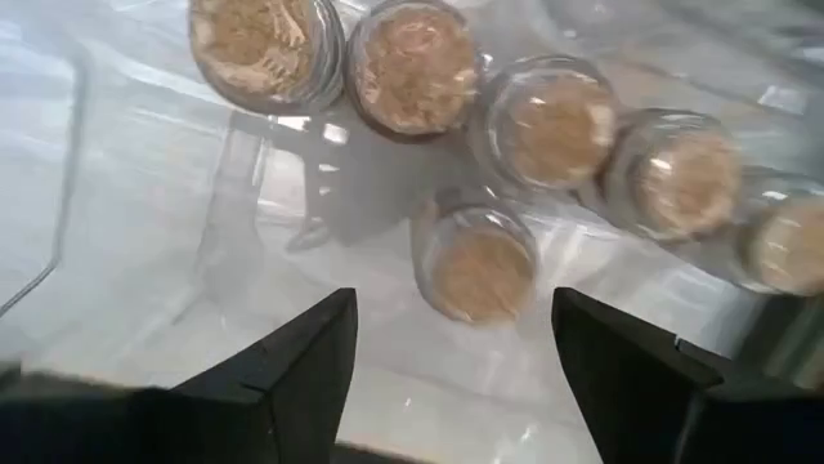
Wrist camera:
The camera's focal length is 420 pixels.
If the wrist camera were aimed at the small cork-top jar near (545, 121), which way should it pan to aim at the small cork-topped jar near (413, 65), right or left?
left
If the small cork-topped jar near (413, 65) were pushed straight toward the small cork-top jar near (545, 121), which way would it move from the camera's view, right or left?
right
